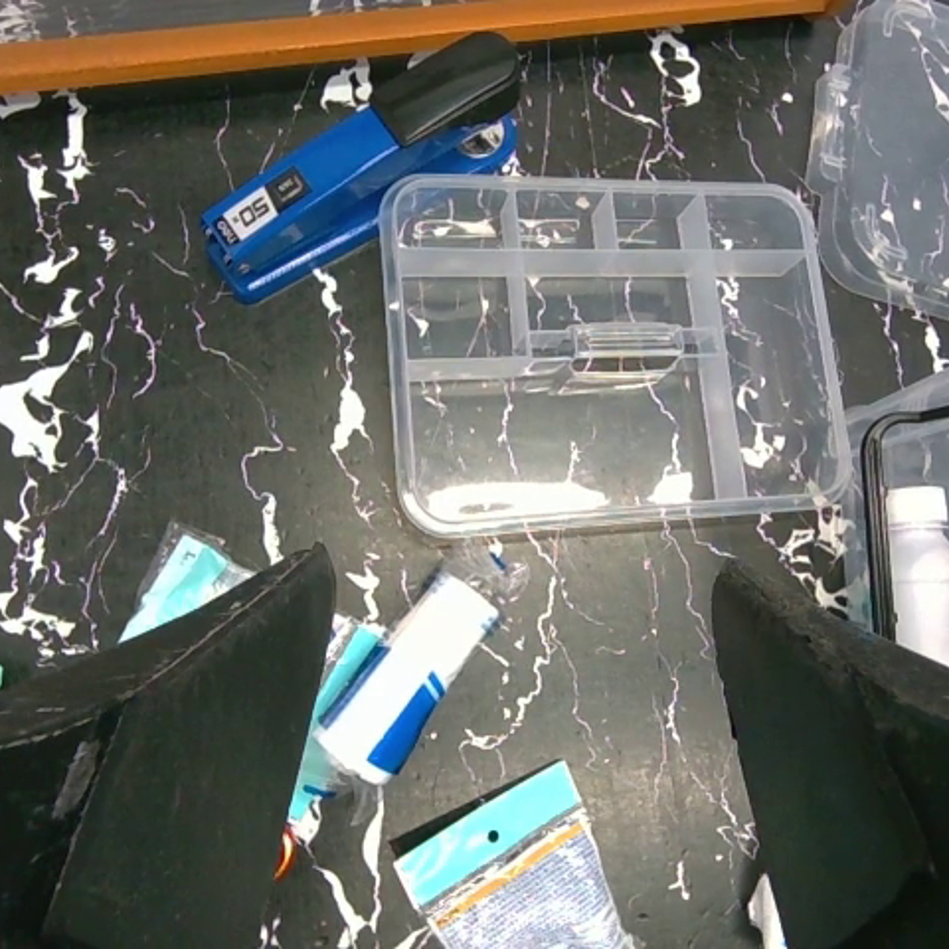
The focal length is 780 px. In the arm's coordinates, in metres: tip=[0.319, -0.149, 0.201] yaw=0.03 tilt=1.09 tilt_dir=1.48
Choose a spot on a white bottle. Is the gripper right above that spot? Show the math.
White bottle: pixel (934, 578)
Spot straight below the gripper: (430, 608)
Error right in the picture ≈ 0.208 m
Error up in the picture ≈ 0.015 m
Picture right, in the arm's axes = (cos(yaw), sin(yaw)) = (cos(0.03), sin(0.03)) = (1.000, 0.030)
Picture up, in the arm's axes = (-sin(yaw), cos(yaw)) = (-0.030, 1.000)
Move = error right × picture right + error up × picture up = 0.208 × (1.000, 0.030) + 0.015 × (-0.030, 1.000) = (0.208, 0.021) m
New position = tip + move = (0.319, -0.149) + (0.208, 0.021) = (0.527, -0.128) m
Length of the move = √(0.208² + 0.021²) = 0.209 m
Lined up (within 0.02 m)? 0.209 ≥ 0.02, so no
